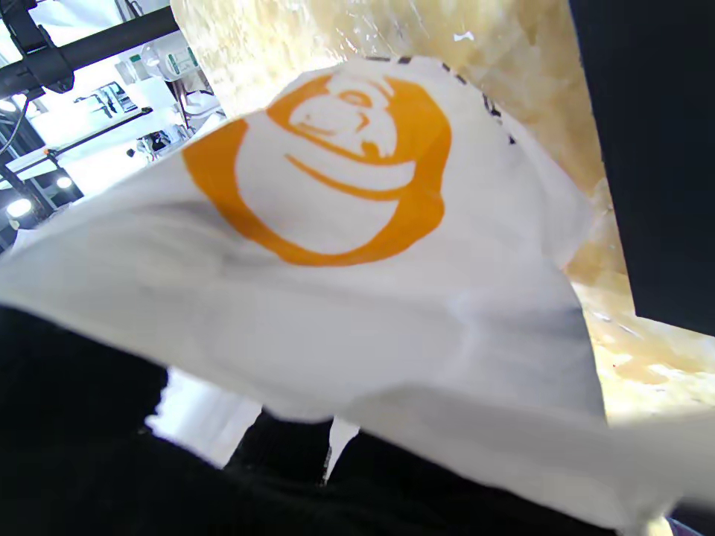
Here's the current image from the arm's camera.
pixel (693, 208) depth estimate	12.8 centimetres
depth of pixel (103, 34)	59.0 centimetres
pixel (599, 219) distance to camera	18.8 centimetres
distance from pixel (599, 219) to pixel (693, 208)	6.0 centimetres
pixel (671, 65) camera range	11.3 centimetres
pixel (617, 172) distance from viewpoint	14.3 centimetres
